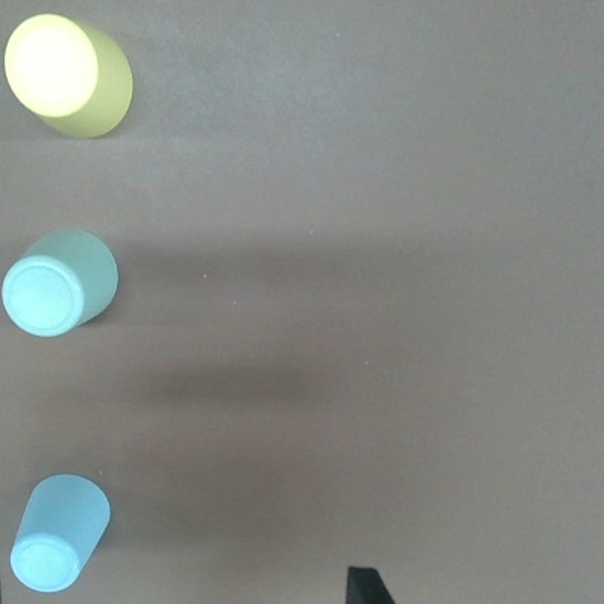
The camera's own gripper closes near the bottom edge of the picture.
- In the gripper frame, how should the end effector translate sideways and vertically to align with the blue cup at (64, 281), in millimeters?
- It's 88mm to the left and 89mm up.
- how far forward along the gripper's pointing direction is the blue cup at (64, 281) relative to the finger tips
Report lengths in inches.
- Roughly 9.3in ahead of the tips.
